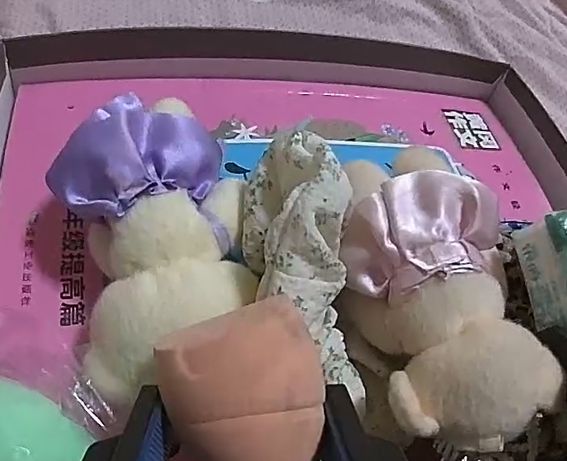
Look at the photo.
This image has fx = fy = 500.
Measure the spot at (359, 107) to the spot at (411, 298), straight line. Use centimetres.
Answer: 15.0
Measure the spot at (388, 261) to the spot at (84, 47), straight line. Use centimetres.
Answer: 18.0
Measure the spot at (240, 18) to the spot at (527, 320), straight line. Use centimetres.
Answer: 23.4
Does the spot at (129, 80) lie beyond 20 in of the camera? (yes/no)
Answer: No
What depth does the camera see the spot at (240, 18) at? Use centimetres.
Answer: 28.6
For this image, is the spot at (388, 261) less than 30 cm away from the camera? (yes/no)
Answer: Yes
